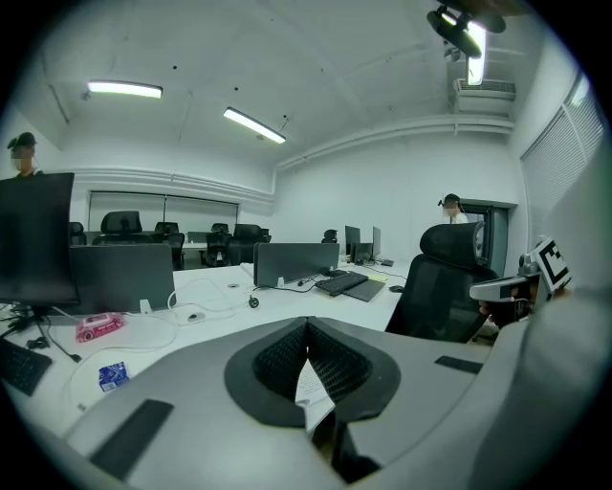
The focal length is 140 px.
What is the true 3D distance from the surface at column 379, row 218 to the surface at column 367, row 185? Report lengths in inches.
About 26.1 inches.
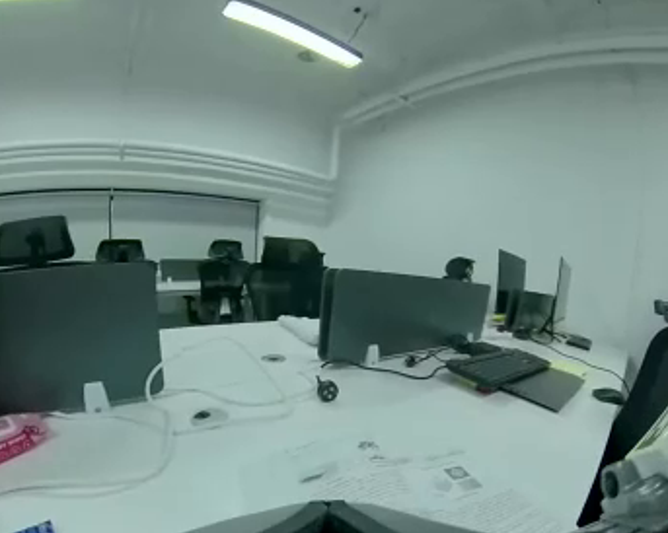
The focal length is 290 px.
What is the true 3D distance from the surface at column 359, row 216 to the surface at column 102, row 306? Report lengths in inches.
About 138.4 inches.
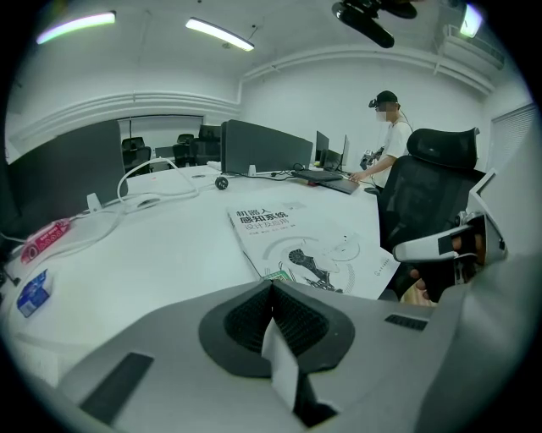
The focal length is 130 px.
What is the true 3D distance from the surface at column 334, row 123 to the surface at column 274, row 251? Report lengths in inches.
About 102.9 inches.
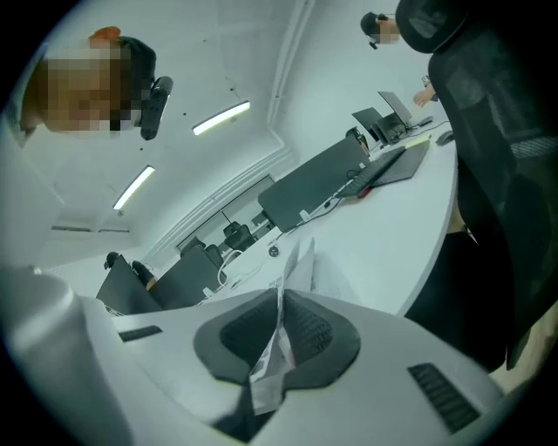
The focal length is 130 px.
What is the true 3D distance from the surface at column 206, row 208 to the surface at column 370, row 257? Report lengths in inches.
About 144.4 inches.
